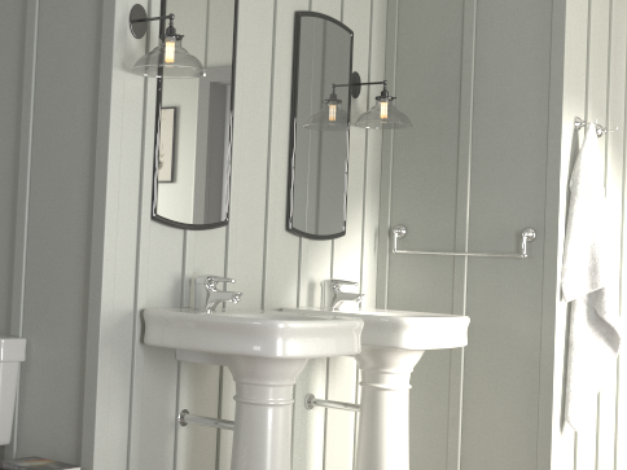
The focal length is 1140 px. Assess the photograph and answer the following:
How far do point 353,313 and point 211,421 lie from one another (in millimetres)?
684

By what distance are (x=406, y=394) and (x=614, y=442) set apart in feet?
4.46

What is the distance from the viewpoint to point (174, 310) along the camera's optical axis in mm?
3694

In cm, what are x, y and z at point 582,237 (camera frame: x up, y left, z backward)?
(-1, -102, -463)

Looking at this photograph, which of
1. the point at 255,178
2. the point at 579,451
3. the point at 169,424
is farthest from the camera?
the point at 579,451

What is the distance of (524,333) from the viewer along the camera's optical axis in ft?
15.2

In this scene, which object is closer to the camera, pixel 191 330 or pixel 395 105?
pixel 191 330

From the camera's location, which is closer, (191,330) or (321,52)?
(191,330)

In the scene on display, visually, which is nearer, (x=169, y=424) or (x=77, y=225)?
(x=77, y=225)

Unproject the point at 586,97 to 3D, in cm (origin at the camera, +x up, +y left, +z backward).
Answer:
(55, -108, -483)

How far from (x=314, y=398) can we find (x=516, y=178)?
3.86ft

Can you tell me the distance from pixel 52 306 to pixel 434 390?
73.1 inches

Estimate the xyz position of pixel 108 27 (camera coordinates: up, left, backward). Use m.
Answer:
(0.64, 0.63, -3.48)

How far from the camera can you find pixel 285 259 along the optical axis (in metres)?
4.35

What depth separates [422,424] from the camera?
4841mm

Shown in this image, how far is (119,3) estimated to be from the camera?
3485 millimetres

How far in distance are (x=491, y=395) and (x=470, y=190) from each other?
0.82 m

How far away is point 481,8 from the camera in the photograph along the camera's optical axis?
4.79 m

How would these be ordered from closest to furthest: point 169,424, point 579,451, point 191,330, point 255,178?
point 191,330
point 169,424
point 255,178
point 579,451

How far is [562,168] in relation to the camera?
4.60 m

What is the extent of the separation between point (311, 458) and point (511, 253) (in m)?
1.13

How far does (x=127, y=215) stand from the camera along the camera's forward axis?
355 cm

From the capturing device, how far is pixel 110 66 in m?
3.47
